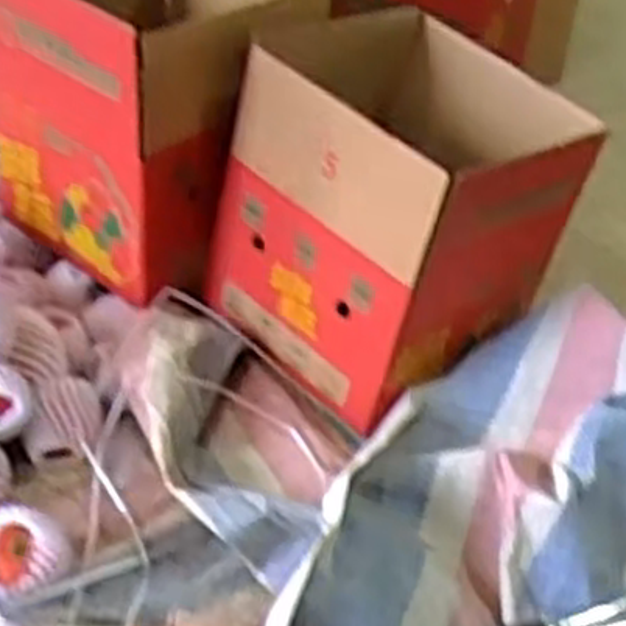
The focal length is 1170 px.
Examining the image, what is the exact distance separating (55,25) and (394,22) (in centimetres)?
34.5

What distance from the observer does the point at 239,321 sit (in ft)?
4.03

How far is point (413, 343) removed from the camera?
1.12 meters

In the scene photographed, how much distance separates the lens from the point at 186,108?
1.11 meters

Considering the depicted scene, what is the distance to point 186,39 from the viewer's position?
3.497 feet

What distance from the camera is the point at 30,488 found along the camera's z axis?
108.0 centimetres

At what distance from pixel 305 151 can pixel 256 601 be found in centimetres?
40.7

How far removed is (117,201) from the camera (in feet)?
3.80

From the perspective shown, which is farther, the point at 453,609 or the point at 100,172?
the point at 100,172

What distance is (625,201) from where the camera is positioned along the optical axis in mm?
1708

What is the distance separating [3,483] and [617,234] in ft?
3.13

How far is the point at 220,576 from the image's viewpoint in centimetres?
99.6

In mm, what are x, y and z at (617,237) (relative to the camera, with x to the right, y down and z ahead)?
(428, -106, 1623)

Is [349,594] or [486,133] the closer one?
[349,594]

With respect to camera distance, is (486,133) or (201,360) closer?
(201,360)

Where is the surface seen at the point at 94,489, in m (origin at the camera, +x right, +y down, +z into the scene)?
(-0.198, 0.160, 1.074)

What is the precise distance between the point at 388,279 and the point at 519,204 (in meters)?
0.15

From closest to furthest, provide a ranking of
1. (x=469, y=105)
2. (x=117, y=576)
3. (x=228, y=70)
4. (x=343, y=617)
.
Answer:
(x=343, y=617)
(x=117, y=576)
(x=228, y=70)
(x=469, y=105)

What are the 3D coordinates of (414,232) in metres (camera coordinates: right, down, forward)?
(0.090, -0.071, 1.023)

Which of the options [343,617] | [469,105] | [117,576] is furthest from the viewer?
[469,105]

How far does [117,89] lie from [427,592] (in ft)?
1.74

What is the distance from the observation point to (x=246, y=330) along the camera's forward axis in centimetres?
122.4

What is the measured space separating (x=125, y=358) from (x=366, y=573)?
1.071ft
